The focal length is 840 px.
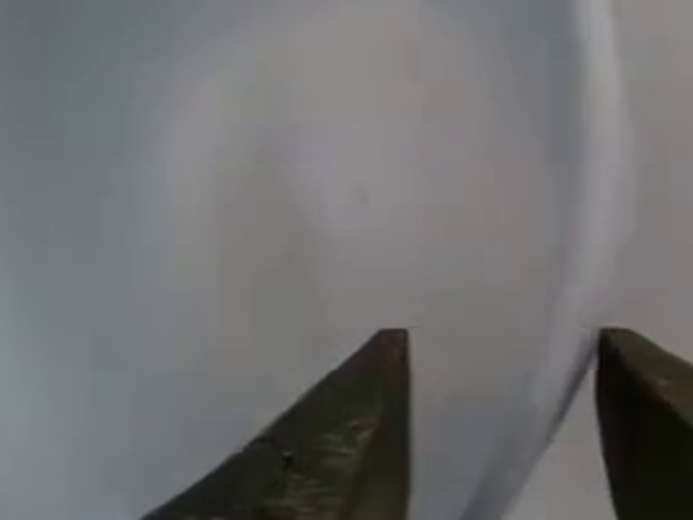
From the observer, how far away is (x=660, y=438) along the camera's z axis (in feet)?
0.267

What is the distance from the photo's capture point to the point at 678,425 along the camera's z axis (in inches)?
3.02

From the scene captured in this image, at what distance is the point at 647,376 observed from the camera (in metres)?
0.087

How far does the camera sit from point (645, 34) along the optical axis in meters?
0.241

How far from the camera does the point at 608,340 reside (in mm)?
101

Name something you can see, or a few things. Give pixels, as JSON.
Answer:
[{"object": "blue bowl", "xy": [215, 161]}]

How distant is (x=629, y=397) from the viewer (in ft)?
0.296
